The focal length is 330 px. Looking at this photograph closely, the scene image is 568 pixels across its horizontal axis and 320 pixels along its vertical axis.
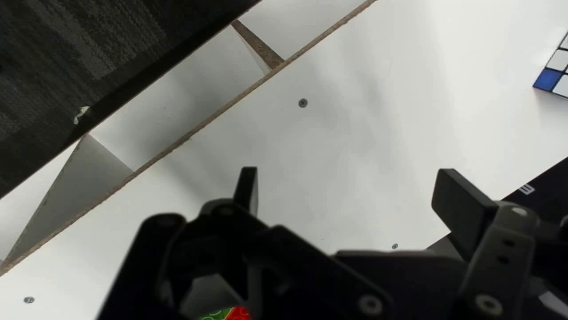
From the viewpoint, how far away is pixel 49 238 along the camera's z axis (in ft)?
0.84

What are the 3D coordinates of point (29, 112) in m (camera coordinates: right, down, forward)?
(-0.783, -0.149, 1.000)

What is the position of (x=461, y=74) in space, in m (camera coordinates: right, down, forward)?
(0.154, -0.075, 0.282)

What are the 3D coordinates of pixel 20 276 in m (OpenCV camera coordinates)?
(-0.213, 0.093, 0.263)

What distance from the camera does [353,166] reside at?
29.7 centimetres

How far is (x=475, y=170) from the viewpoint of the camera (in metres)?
0.34

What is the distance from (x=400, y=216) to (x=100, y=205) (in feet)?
0.91

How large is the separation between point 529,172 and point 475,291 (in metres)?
0.37

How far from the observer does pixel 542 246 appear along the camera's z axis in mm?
109

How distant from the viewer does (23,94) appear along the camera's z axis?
38.28 inches

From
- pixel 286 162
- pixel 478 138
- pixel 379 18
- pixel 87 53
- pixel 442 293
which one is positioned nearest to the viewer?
pixel 442 293

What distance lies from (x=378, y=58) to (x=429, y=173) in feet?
0.44

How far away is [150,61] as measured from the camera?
1012 millimetres

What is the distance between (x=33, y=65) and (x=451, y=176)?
1166 millimetres

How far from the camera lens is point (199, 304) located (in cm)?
28.2

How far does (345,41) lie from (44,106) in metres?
1.09

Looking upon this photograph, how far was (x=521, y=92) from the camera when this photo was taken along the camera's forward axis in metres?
0.31

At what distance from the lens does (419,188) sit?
12.94 inches

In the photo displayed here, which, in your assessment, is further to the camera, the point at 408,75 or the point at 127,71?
the point at 127,71

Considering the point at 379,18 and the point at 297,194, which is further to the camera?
the point at 297,194

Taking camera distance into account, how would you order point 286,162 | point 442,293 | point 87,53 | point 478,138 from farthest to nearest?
point 87,53, point 478,138, point 286,162, point 442,293

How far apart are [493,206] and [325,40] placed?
0.544 ft

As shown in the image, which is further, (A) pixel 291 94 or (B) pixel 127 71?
(B) pixel 127 71
